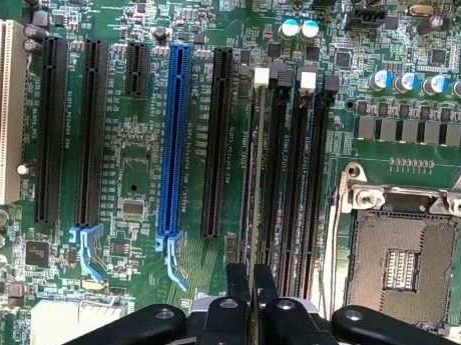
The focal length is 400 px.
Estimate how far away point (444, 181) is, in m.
0.192
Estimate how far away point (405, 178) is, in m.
0.193
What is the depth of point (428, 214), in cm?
19.3
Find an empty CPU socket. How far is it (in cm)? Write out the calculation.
Location: (403, 264)
Edges: (353, 261), (446, 272)
Size in pixels = sqrt((446 - 353)**2 + (272 - 261)**2) = 94 px
Physical size ~ 4.7 cm
Depth = focal length * physical size / size in pixels = 400 * 4.7 / 94 = 20.0 cm
